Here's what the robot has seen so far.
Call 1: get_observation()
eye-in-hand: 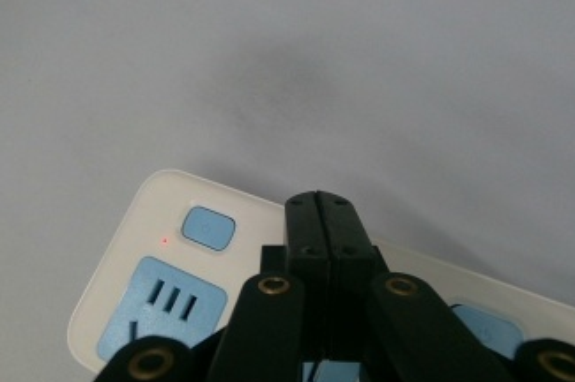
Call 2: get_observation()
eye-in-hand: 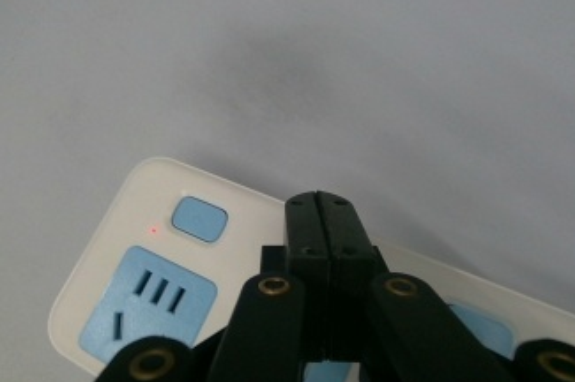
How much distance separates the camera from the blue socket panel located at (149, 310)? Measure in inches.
4.5 inches
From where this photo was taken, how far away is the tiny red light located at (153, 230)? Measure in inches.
4.9 inches
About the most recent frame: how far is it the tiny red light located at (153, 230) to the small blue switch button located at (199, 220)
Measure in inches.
0.6 inches
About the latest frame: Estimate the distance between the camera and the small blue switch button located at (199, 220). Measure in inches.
4.8 inches
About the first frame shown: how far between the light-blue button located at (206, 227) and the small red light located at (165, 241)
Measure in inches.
0.6 inches
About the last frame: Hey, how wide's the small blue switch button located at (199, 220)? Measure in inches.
0.5 inches
